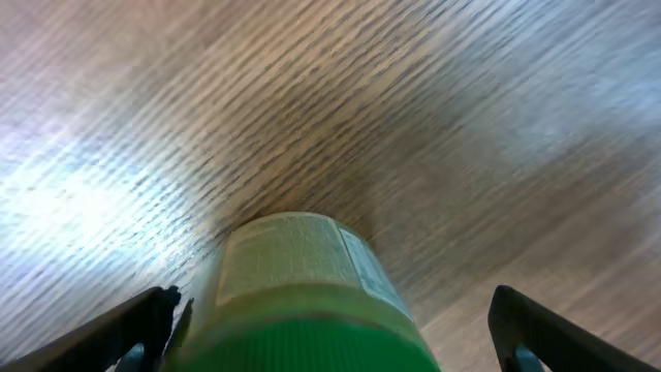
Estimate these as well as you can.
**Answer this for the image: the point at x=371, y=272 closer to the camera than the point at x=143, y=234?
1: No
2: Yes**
2

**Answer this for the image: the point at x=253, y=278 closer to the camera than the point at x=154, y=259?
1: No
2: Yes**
2

